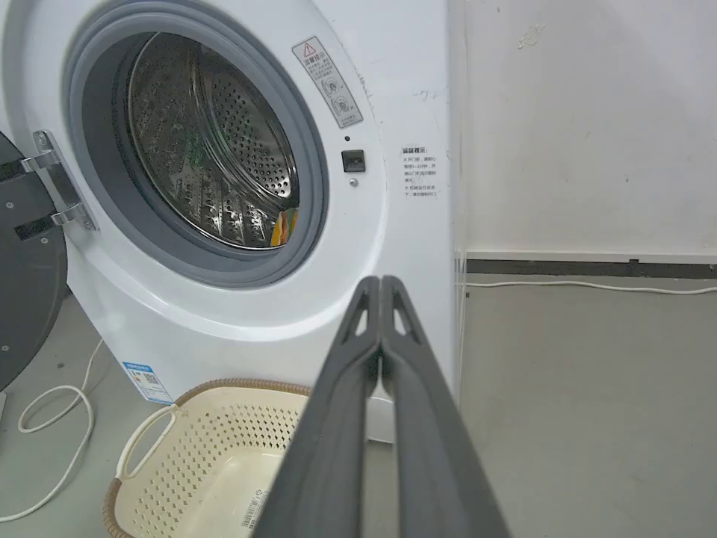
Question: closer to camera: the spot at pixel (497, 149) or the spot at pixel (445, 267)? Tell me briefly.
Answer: That would be the spot at pixel (445, 267).

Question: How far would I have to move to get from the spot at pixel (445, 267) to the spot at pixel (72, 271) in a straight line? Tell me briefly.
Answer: Roughly 571 millimetres.

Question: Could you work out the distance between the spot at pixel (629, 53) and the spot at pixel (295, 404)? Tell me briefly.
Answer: It comes to 853 millimetres.

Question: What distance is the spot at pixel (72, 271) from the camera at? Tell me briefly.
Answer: Close to 573 millimetres.

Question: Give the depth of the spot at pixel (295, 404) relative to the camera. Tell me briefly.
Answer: Maybe 566 millimetres.

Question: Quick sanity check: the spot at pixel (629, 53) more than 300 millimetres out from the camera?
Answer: Yep.

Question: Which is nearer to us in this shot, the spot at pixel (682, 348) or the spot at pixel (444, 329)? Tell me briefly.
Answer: The spot at pixel (444, 329).

